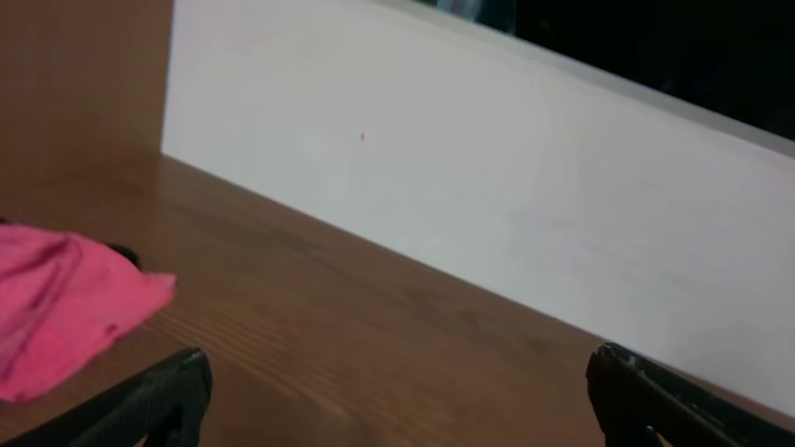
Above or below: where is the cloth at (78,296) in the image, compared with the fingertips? above
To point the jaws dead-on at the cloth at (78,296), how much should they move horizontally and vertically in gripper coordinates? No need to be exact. left by 32 cm; down by 17 cm
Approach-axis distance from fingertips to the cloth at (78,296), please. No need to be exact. 25 cm
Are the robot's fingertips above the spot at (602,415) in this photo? yes
